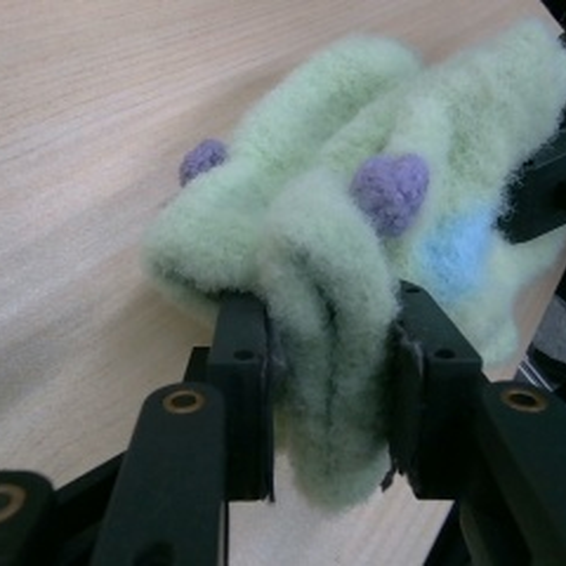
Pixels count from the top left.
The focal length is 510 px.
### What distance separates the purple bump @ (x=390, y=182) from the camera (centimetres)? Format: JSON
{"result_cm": 8.5}

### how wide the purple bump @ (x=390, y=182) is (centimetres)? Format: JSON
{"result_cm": 1.3}

